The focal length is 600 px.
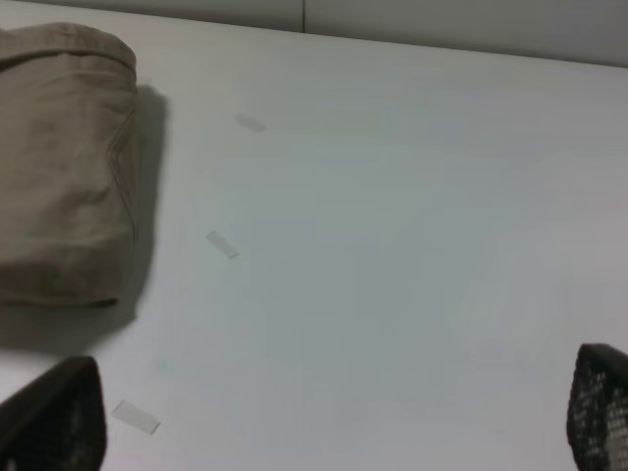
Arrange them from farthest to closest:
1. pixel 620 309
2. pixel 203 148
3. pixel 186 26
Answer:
pixel 186 26 → pixel 203 148 → pixel 620 309

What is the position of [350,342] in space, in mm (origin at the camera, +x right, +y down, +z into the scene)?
(25, 73, 410)

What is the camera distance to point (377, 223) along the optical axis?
484mm

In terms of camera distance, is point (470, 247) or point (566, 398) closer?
point (566, 398)

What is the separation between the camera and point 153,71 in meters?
0.61

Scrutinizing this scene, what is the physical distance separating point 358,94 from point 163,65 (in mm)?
198

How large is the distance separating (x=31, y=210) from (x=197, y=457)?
0.18 m

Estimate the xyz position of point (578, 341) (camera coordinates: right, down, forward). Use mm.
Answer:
(181, 73, 419)

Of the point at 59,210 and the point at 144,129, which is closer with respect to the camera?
the point at 59,210

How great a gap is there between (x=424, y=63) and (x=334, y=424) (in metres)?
0.41

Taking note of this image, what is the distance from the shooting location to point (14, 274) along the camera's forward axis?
13.75 inches

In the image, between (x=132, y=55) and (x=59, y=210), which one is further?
(x=132, y=55)

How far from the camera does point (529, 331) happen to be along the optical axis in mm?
423

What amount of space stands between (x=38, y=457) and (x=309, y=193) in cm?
41.7

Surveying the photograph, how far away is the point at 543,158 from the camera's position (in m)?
0.55

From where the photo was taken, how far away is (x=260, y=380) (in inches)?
15.23

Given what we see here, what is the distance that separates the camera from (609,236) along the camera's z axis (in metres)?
0.49

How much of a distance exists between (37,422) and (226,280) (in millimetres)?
345

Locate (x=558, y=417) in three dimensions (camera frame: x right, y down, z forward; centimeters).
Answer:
(15.2, 11.3, 38.1)

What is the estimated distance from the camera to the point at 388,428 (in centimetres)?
37.1

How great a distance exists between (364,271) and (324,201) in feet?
0.25

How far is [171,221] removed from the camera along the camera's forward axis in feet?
1.54

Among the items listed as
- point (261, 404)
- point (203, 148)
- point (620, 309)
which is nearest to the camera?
point (261, 404)
